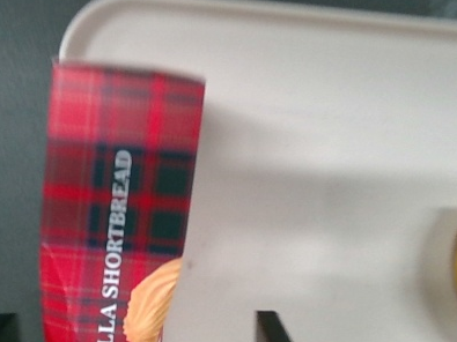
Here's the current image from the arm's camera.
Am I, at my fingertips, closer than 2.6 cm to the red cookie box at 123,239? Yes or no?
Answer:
No
